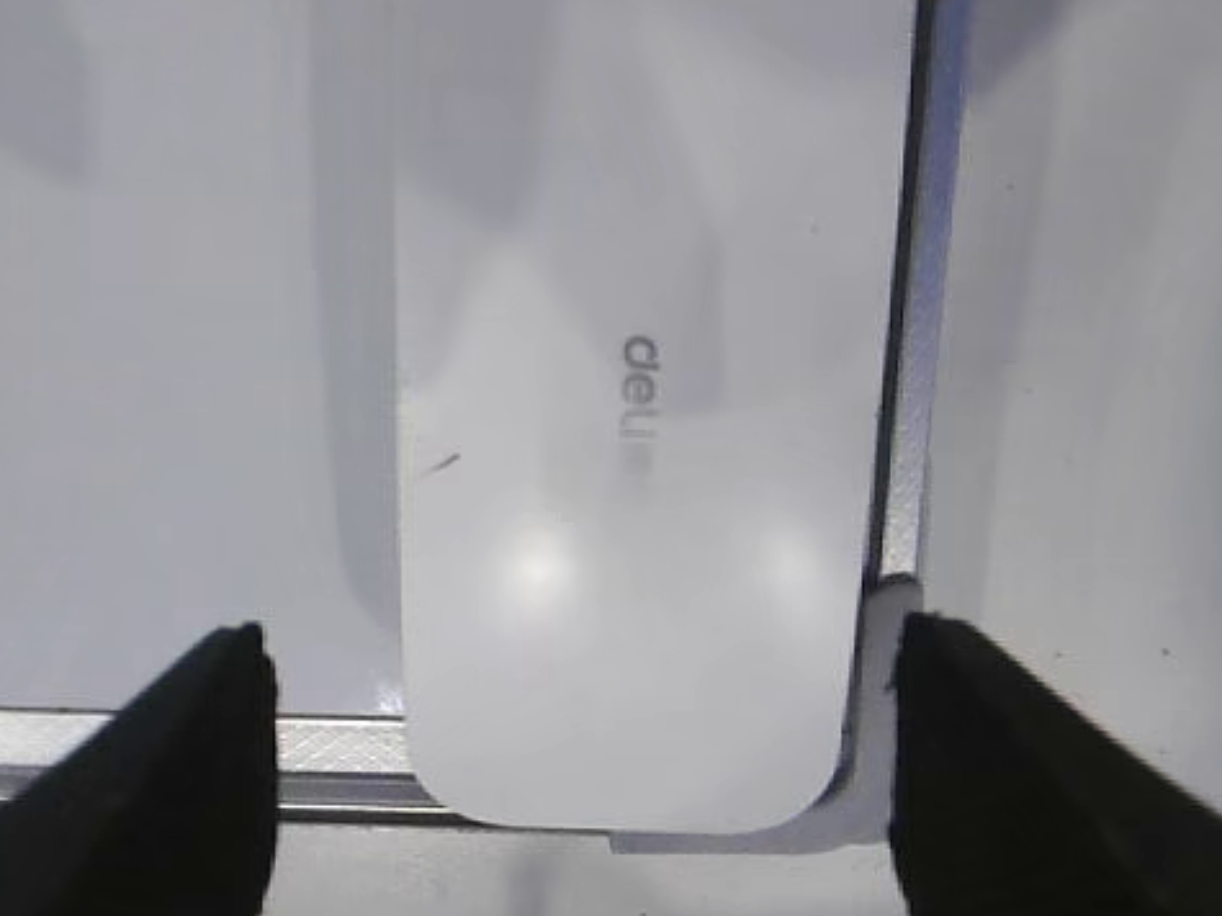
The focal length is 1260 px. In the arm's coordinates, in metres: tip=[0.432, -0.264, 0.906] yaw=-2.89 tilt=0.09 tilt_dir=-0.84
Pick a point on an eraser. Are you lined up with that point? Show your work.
Eraser: at (647, 343)
Spot straight below the gripper: (584, 510)
Gap right in the image ≈ 0.007 m
Gap up in the image ≈ 0.023 m
Image right, in the arm's axes = (cos(yaw), sin(yaw)) = (cos(-2.89), sin(-2.89)) = (-0.969, -0.249)
Image up, in the arm's axes = (-sin(yaw), cos(yaw)) = (0.249, -0.969)
Move = gap right × image right + gap up × image up = 0.007 × (-0.969, -0.249) + 0.023 × (0.249, -0.969) = (-0.001, -0.024) m
Goal = tip + move = (0.432, -0.264) + (-0.001, -0.024) = (0.431, -0.288) m
Distance to move = √((-0.001)² + (-0.024)²) = 0.024 m
Lined up (within 0.02 m)? 0.024 ≥ 0.02, so no
